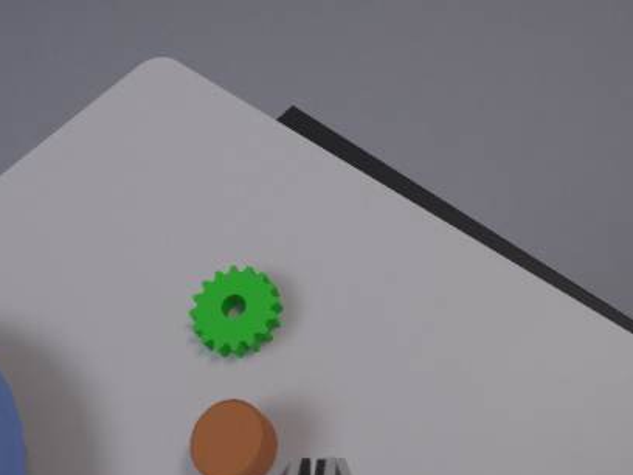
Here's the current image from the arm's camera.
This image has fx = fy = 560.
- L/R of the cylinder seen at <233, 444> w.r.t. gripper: left
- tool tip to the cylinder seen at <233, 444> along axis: 9 centimetres
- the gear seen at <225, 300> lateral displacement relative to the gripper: left 5 centimetres
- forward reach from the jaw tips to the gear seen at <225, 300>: 13 centimetres
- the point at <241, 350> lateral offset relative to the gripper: left 4 centimetres
